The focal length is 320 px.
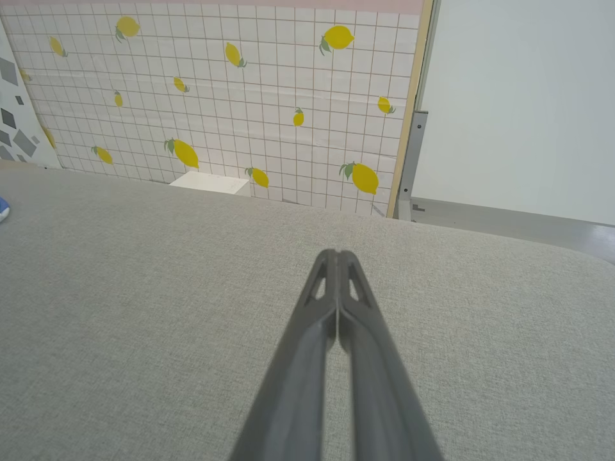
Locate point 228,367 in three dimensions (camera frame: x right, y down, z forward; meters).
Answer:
(-0.060, 0.105, 0.248)

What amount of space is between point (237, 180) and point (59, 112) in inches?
26.58

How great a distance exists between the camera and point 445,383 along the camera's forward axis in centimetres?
23.6

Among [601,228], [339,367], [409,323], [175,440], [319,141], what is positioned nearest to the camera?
[175,440]

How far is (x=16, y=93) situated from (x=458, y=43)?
145.2 centimetres

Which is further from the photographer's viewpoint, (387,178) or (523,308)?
(387,178)

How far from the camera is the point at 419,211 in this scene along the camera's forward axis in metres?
1.15

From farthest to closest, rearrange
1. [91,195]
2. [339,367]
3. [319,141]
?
[319,141], [91,195], [339,367]

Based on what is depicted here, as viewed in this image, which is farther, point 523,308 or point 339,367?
point 523,308

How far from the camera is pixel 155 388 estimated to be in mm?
235

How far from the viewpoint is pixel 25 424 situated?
0.22 metres

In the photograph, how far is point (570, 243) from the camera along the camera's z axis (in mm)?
1048

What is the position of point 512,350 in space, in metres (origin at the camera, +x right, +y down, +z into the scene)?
(0.176, 0.103, 0.260)

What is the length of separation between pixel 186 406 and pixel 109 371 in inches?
2.76

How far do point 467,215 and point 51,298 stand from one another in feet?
3.77

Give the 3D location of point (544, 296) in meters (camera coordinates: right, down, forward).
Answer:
(0.249, 0.070, 0.316)

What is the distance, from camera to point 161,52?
0.89m

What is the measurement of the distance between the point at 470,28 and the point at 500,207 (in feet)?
1.88

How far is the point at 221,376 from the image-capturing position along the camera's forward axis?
242 millimetres

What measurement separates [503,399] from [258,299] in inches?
8.48

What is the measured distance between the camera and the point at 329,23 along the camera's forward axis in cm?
74.5

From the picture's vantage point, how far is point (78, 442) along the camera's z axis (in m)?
0.21

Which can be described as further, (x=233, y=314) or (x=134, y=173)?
(x=134, y=173)
